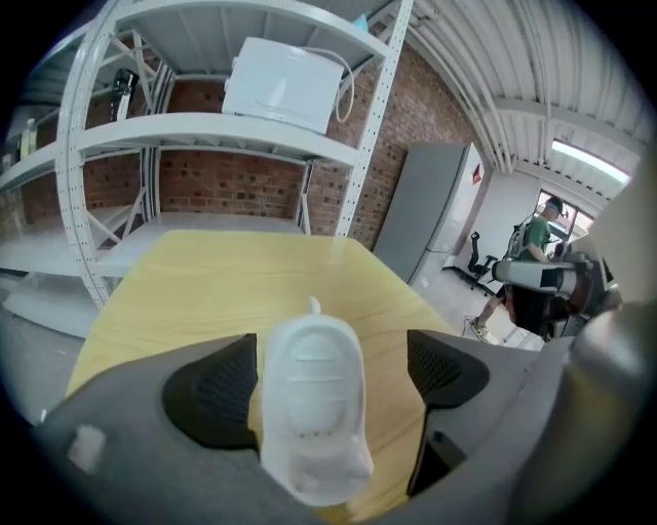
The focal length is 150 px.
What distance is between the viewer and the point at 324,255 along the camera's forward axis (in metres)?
0.407

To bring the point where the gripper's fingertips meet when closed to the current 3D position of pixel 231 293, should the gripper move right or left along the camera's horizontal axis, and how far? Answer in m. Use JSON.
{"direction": "left", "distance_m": 0.163}

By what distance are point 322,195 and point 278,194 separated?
0.329 meters

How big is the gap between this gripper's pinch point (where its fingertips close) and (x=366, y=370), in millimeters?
116

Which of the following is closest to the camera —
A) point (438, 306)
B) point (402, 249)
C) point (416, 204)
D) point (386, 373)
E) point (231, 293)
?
point (386, 373)

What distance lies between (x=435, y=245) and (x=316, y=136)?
1119mm

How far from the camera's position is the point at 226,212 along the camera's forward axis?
2.914ft

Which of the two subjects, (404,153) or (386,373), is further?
(404,153)

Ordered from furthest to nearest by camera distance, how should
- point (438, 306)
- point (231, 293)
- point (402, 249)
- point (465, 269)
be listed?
point (465, 269) → point (438, 306) → point (402, 249) → point (231, 293)

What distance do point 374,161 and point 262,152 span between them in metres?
0.868

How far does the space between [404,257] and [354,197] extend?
952 millimetres

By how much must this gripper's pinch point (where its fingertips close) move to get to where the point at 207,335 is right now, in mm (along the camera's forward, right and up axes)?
(44, -159, -43)

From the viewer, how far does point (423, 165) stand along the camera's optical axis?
39.72 inches

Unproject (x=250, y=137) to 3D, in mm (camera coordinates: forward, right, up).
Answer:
(300, -191, 299)

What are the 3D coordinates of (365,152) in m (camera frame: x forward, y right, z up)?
(0.435, 0.120, 0.344)

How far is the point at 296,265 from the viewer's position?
1.108 feet

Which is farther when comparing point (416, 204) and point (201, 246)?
point (416, 204)

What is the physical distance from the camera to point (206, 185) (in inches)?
29.55

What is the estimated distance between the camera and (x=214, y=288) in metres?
0.218

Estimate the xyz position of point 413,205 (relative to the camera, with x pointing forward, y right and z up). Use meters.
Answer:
(1.141, 0.688, 0.437)

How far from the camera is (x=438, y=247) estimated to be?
1094mm

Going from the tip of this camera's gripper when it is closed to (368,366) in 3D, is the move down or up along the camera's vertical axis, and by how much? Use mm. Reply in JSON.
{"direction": "down", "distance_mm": 87}

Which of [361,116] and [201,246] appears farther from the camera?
[361,116]

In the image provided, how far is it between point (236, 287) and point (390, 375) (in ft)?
0.877

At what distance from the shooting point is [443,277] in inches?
104.09

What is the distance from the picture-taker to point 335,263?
1.269ft

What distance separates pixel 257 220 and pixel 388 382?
94.5cm
